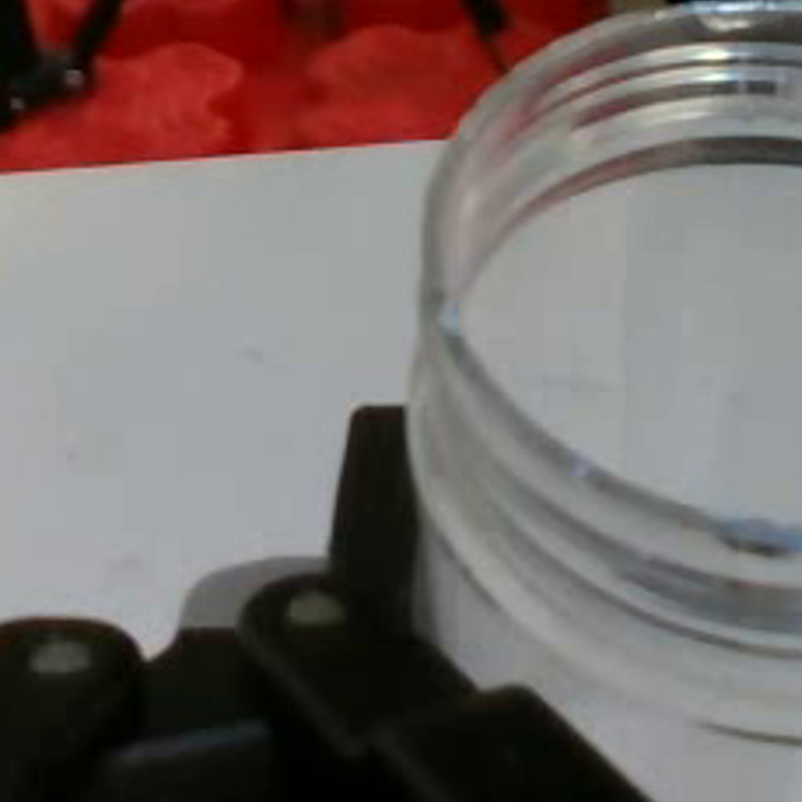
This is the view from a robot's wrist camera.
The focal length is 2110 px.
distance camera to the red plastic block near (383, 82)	0.94m
